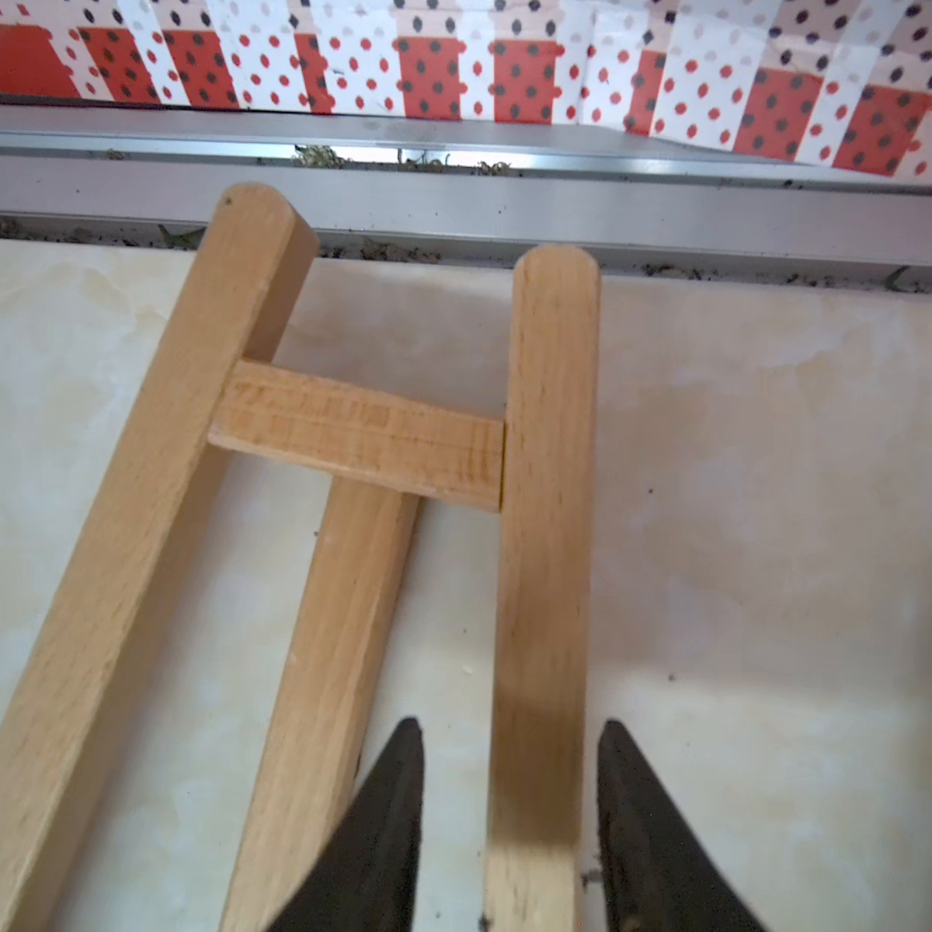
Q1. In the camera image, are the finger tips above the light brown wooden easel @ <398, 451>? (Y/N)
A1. N

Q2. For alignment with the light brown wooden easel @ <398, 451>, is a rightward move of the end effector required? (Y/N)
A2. N

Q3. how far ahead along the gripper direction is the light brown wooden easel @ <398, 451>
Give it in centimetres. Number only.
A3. 3.7

